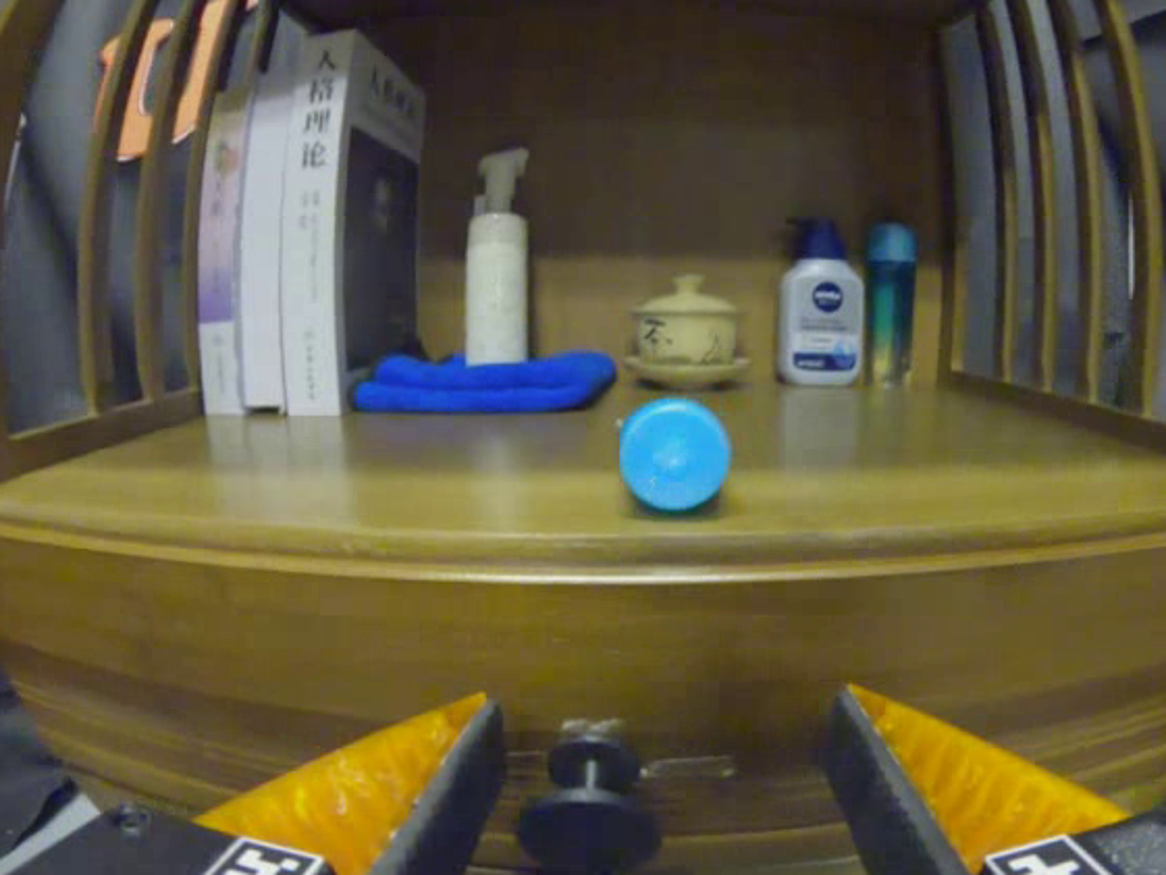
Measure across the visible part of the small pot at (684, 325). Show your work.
True size ≈ 6.9 cm
Opposite edges: (634, 321), (736, 321)
Size in pixels = 736 - 634 = 102 px
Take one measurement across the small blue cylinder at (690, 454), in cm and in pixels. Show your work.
True size ≈ 3.1 cm
Opposite edges: (620, 454), (730, 454)
Size in pixels = 730 - 620 = 110 px
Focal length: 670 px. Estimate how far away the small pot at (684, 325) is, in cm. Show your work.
Depth = focal length * true size / size in pixels = 670 * 6.9 / 102 = 45.3 cm
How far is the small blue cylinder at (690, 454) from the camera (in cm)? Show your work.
Depth = focal length * true size / size in pixels = 670 * 3.1 / 110 = 18.9 cm
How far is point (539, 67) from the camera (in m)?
0.45
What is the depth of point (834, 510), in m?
0.20
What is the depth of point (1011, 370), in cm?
42.3
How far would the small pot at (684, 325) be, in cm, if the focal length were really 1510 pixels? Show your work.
Depth = focal length * true size / size in pixels = 1510 * 6.9 / 102 = 102.1 cm
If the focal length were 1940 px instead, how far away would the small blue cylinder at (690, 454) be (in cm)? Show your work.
Depth = focal length * true size / size in pixels = 1940 * 3.1 / 110 = 54.7 cm
